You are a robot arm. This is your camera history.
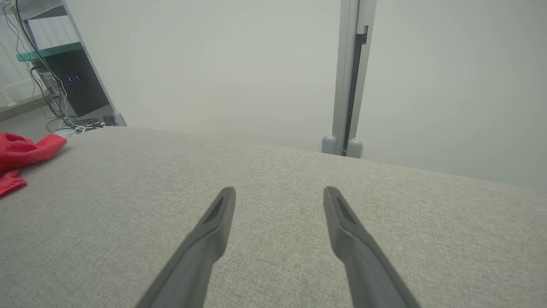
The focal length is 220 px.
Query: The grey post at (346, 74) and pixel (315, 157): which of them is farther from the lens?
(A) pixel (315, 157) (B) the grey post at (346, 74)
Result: B
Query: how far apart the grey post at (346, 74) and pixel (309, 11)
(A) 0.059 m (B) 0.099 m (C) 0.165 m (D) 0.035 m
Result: C
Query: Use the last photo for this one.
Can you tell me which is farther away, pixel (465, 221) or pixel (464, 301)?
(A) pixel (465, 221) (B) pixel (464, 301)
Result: A
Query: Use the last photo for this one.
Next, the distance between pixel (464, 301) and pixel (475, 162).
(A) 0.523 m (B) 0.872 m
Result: A
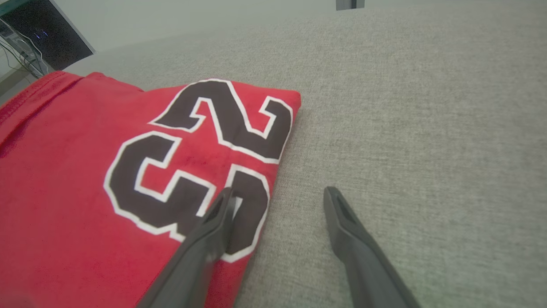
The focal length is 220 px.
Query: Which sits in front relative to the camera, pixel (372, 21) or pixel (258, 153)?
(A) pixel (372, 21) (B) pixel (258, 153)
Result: B
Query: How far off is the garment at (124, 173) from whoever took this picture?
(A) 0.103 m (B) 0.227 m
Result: A
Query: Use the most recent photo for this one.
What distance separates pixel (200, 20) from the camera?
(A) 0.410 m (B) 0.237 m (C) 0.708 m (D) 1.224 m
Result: C
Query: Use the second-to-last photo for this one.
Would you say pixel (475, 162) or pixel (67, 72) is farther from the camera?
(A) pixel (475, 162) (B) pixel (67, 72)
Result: B
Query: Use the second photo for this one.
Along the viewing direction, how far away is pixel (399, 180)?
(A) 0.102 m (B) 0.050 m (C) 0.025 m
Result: A
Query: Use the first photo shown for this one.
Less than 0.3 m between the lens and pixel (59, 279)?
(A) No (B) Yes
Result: B
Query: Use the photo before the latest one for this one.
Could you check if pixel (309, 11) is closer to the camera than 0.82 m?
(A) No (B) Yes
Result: B
